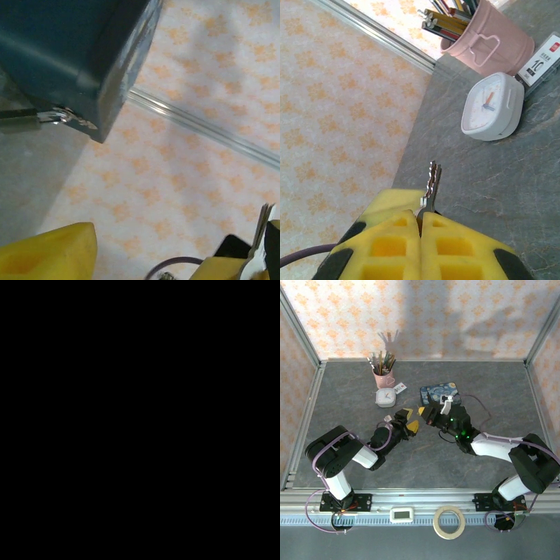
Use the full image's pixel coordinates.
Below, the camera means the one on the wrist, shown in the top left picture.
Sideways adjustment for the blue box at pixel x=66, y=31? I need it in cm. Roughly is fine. 7 cm to the left.
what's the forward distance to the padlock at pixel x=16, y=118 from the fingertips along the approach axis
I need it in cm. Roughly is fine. 12 cm.
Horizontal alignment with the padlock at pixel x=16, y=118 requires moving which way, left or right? Left.
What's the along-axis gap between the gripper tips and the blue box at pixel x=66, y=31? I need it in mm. 94 mm.
